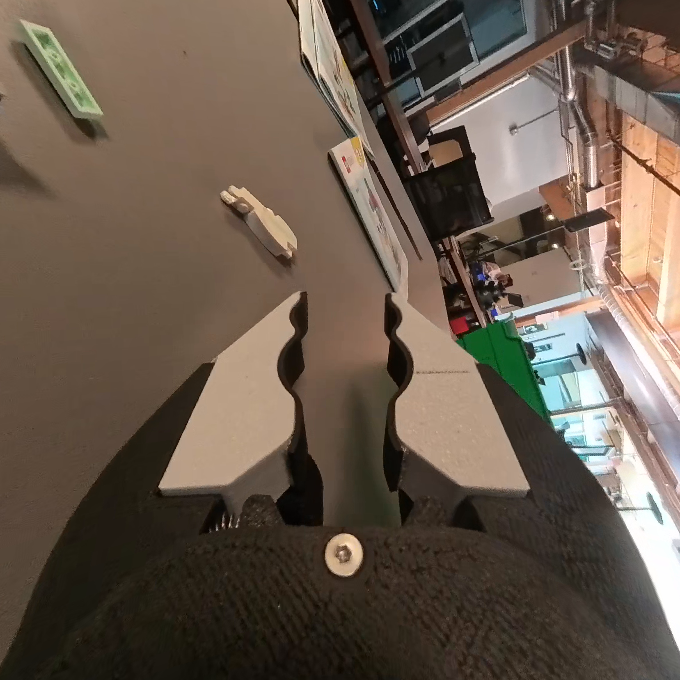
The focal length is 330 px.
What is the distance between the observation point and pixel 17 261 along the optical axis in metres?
0.079

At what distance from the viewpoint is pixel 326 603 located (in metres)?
0.047

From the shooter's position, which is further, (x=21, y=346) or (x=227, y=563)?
(x=21, y=346)

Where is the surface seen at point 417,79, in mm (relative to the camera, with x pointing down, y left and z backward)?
(-1366, -405, -1656)

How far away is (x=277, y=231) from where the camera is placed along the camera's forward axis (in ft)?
0.552

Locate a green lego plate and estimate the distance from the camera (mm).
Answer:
(62, 71), 98 mm

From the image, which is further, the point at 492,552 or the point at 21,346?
the point at 21,346

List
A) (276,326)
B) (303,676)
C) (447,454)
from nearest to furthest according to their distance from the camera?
(303,676), (447,454), (276,326)

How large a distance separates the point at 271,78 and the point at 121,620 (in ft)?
0.963

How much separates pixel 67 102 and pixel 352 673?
0.147 metres

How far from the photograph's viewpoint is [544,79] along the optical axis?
4.610 meters

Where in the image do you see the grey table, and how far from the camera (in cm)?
(145,230), 11.1 cm

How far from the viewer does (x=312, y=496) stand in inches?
5.82

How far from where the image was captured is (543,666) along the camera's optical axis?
0.041m

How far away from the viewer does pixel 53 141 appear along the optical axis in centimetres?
9.3

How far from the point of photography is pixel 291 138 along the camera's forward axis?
0.234 metres

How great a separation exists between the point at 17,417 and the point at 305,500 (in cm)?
10.2

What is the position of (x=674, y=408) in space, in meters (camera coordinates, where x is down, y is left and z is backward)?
(0.962, -4.786, -4.665)

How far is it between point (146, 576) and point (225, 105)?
204 millimetres
